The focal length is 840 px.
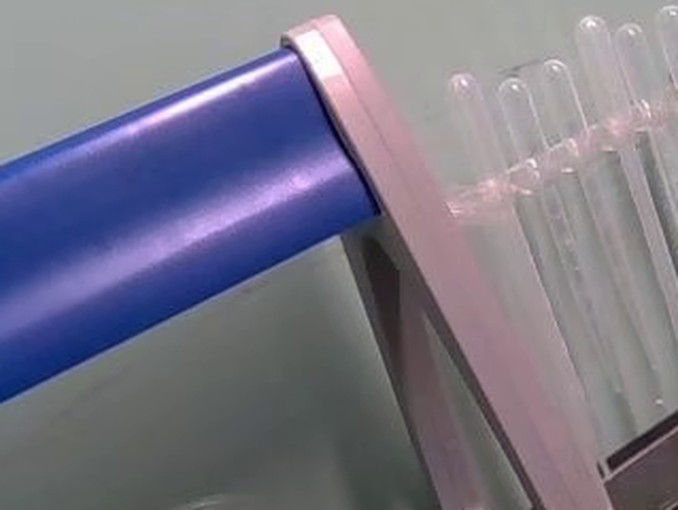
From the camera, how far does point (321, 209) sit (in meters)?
0.298

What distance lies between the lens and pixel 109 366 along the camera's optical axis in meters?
0.442

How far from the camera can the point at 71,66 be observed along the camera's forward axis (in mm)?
443

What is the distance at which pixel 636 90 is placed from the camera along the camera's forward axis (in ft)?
1.731

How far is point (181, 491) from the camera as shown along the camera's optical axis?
1.499 ft

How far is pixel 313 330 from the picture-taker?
1.554 feet

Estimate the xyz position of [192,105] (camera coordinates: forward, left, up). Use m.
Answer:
(0.294, 0.050, 0.052)

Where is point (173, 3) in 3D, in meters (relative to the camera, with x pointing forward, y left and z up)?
(0.455, 0.088, 0.135)

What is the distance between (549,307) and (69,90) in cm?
29.2

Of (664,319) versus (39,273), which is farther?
(664,319)

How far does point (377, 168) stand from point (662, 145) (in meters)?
0.300

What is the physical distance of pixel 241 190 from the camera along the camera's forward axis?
0.956 ft

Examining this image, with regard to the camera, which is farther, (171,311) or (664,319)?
(664,319)

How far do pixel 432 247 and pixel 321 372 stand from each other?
19.0cm

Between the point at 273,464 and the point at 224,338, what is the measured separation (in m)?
0.077

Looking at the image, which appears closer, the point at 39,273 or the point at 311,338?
the point at 39,273

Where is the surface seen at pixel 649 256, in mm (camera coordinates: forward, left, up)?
(527, -200, -1)

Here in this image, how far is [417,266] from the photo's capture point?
304 mm

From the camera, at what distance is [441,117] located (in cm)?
50.4

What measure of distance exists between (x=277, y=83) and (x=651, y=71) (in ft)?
1.089

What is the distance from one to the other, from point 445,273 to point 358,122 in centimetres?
6.3
